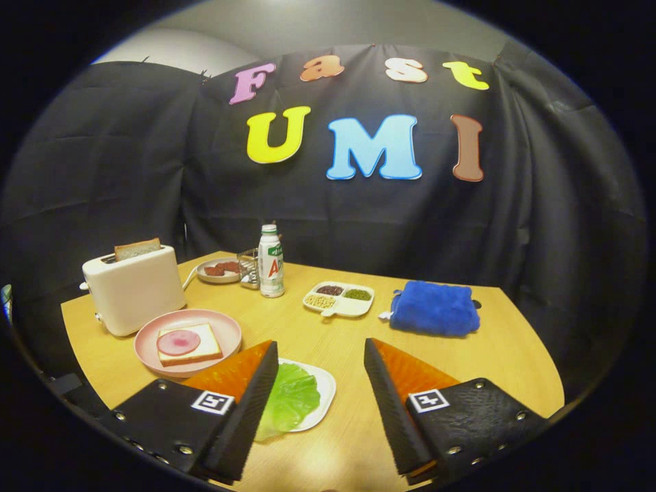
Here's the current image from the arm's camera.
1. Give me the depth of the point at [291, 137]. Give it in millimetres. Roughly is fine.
Maybe 714 mm.
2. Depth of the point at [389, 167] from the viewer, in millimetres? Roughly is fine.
Approximately 653 mm.
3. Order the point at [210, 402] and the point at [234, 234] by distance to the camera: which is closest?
The point at [210, 402] sits closer.
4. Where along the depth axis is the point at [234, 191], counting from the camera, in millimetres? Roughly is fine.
About 867 mm.
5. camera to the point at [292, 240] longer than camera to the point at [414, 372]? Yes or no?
Yes.
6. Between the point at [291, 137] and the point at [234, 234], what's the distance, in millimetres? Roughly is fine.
It's about 521 mm.
